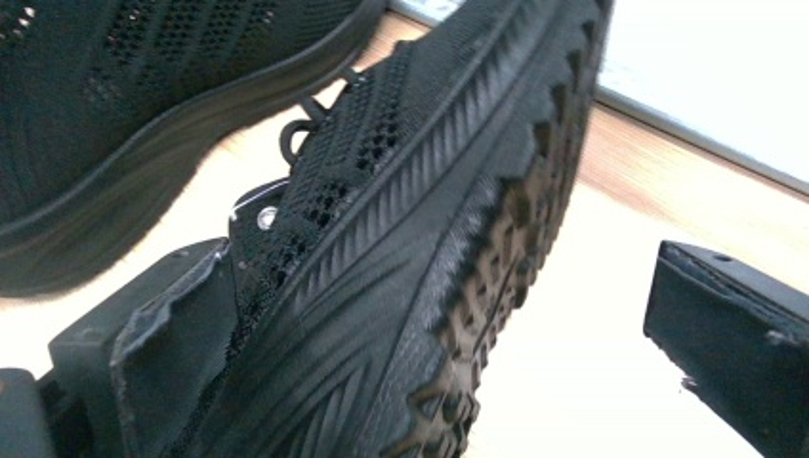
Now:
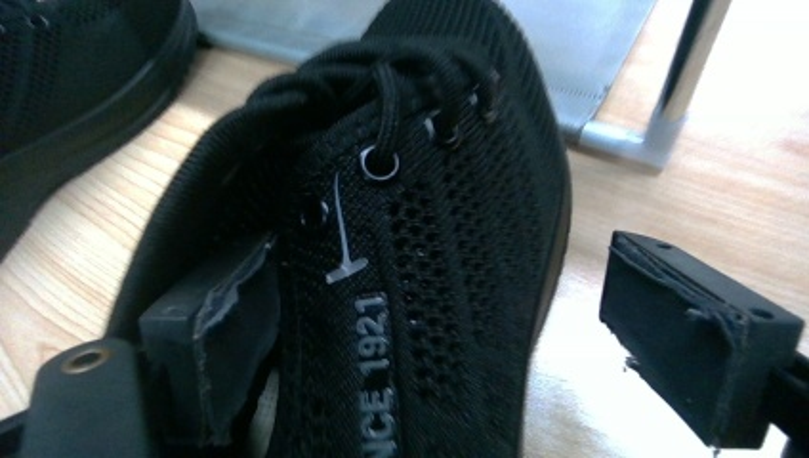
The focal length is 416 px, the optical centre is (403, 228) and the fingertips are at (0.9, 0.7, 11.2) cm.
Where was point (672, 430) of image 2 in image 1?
out of view
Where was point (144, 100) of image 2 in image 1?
[338, 53]
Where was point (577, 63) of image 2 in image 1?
out of view
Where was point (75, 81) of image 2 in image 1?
[288, 24]
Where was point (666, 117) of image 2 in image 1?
out of view
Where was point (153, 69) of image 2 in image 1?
[349, 25]
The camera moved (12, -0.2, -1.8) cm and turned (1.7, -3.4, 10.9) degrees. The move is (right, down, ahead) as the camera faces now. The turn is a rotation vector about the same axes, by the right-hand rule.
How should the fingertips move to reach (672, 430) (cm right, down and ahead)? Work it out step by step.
In image 1: out of view, so can't triangulate
Estimated depth ≈ 12.5 cm
Right of the camera = (x - centre x) × depth / focal length = (672 - 403) × 12.5 / 416 = 8.1 cm
Down from the camera = (y - centre y) × depth / focal length = (430 - 228) × 12.5 / 416 = 6.1 cm
Offset = (right, down, depth) - fingertips = (8.1, 6.1, 12.5) - (0.9, 0.7, 11.2) = (7.2, 5.4, 1.3) cm
Would the fingertips close on that exact spot? no
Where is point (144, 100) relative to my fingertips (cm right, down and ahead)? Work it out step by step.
In image 1: (338, 53)
Lens distortion: small
Without the rotation = (338, 53) rotated by (-1.7, 3.4, -10.9) degrees = (334, 82)
Parallax in x = 334 - 144 = 190 px
Pixels from centre = 334 - 403 = -69 px
Depth = (focal length × move right - pixels from centre × move ahead) / parallax = (416 × 12 - (-69) × (-1.8)) / 190 = (4992 - 124.2) / 190 = 4867.8 / 190 = 25.6 cm
Right of the camera ≈ -16.1 cm
Down from the camera ≈ -8.0 cm
Offset = (right, down, depth) - fingertips = (-16.1, -8.0, 25.6) - (0.9, 0.7, 11.2) = (-17.0, -8.7, 14.4) cm
Would the fingertips close on that exact spot? no
